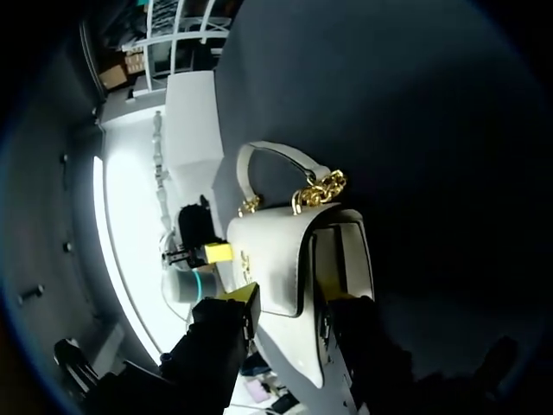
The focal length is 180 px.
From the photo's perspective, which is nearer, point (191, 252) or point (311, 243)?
point (311, 243)

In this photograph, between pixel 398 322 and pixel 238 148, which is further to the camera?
pixel 238 148

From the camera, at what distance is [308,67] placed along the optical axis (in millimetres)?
116

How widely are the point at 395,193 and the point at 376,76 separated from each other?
0.070 m

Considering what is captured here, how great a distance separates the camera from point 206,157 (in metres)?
0.389

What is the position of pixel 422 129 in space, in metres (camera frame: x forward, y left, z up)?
(0.064, -0.067, 0.042)

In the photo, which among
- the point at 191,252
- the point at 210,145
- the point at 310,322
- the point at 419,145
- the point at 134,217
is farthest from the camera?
the point at 134,217

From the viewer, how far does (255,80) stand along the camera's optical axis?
199 millimetres

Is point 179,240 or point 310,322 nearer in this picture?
point 310,322

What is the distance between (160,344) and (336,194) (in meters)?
3.366

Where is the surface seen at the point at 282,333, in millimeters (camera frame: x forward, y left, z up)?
(128, 3, -98)

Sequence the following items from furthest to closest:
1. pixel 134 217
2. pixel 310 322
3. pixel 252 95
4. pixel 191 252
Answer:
1. pixel 134 217
2. pixel 191 252
3. pixel 252 95
4. pixel 310 322

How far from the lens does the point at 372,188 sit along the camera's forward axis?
0.102 meters

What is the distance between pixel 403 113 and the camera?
2.76 inches

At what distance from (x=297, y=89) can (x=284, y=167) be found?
8.0cm

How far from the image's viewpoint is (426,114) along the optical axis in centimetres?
5.9

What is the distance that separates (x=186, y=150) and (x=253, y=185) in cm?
23.3

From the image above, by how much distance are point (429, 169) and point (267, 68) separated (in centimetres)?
20.3

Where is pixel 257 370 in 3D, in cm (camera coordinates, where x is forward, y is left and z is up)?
(181.2, 39.5, -214.6)

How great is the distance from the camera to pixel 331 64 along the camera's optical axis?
9.7 cm

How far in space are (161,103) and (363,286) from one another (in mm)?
3602

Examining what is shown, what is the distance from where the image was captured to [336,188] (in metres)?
0.114

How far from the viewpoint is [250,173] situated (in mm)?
275
